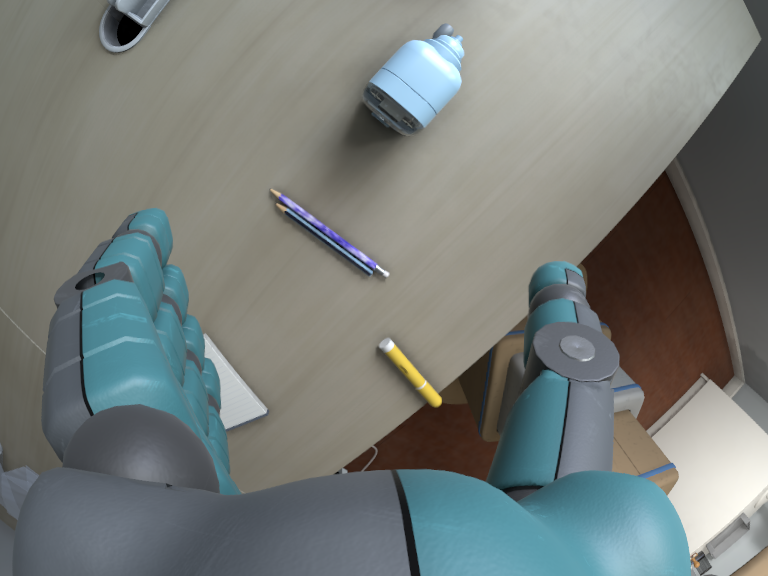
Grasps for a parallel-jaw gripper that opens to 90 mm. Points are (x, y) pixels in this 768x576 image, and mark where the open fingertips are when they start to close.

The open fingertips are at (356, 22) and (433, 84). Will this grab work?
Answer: No

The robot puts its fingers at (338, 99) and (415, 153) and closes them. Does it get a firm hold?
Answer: No

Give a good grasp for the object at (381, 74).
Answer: [[386, 45], [457, 106]]

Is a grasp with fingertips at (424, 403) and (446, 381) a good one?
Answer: No

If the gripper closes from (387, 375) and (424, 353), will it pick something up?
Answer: Yes

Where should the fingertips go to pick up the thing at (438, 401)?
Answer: [[399, 379], [424, 364]]

